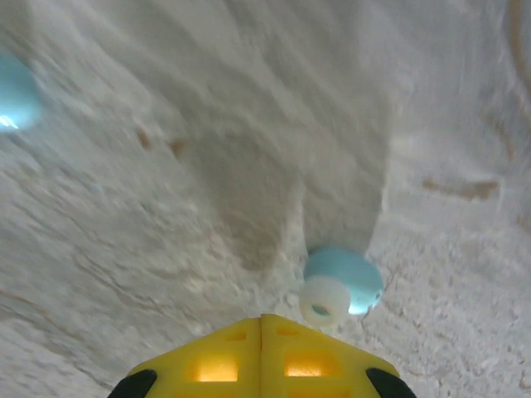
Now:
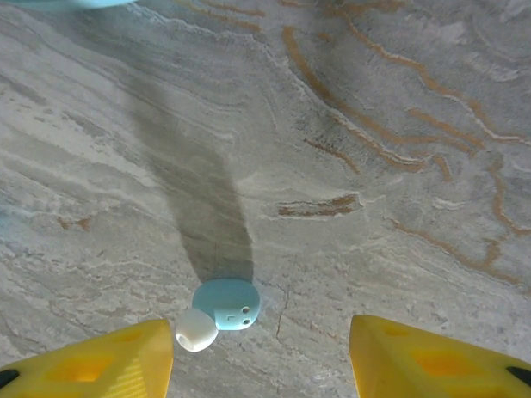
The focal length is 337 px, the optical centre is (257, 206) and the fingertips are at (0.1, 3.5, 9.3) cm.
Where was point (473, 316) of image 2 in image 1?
out of view
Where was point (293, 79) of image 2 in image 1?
[500, 39]
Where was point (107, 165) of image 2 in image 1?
[244, 73]
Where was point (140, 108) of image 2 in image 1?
[322, 14]
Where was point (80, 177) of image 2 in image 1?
[197, 79]
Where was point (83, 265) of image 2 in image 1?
[153, 205]
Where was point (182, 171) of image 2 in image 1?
[340, 110]
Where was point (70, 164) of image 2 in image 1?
[188, 56]
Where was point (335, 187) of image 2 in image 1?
[485, 170]
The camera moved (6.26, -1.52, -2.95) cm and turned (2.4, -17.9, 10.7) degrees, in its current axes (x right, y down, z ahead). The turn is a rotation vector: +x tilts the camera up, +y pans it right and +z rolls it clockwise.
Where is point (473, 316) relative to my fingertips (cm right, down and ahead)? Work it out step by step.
Same point in image 1: out of view, so can't triangulate
Depth: about 10.6 cm
Right of the camera = (x - centre x) * depth / focal length = (473 - 257) * 10.6 / 337 = 6.8 cm
Down from the camera = (y - centre y) * depth / focal length = (316 - 206) * 10.6 / 337 = 3.5 cm
From the fingertips = (right, down, depth) - fingertips = (6.8, 3.5, 10.6) - (0.1, 3.5, 9.3) = (6.7, 0.0, 1.3) cm
If I closed now, would that point be between the fingertips? no
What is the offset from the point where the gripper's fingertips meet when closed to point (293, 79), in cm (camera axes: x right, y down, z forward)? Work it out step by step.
Same point in image 1: (500, 39)
Lens distortion: small
Without the rotation = (500, 39) rotated by (-2.4, 17.9, -10.7) degrees = (650, -62)
Disparity in x = 650 - 293 = 357 px
Pixels from centre = 650 - 257 = 393 px
Depth = (focal length * move right - pixels from centre * move ahead) / disparity = (337 * 6.26 - 393 * (-2.95)) / 357 = (2109.62 - (-1159.35)) / 357 = 3268.97 / 357 = 9.2 cm
Right of the camera = (x - centre x) * depth / focal length = (293 - 257) * 9.2 / 337 = 1.0 cm
Down from the camera = (y - centre y) * depth / focal length = (79 - 206) * 9.2 / 337 = -3.5 cm
From the fingertips = (right, down, depth) - fingertips = (1.0, -3.5, 9.2) - (0.1, 3.5, 9.3) = (0.9, -7.0, -0.1) cm
If I closed now, would that point be between the fingertips? no
